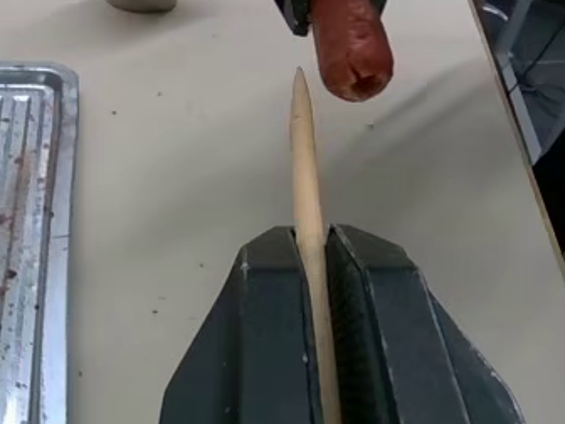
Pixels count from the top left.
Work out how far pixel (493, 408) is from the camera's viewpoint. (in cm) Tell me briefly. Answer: Pixel (493, 408) appears at a camera distance of 6.5cm.
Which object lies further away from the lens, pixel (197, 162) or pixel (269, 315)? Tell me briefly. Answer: Of pixel (197, 162) and pixel (269, 315), the more distant from the viewpoint is pixel (197, 162).
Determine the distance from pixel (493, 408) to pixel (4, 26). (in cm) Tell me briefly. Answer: The Euclidean distance from pixel (493, 408) to pixel (4, 26) measures 38.3cm.
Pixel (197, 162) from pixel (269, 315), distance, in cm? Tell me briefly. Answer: distance from pixel (197, 162) to pixel (269, 315) is roughly 23.1cm
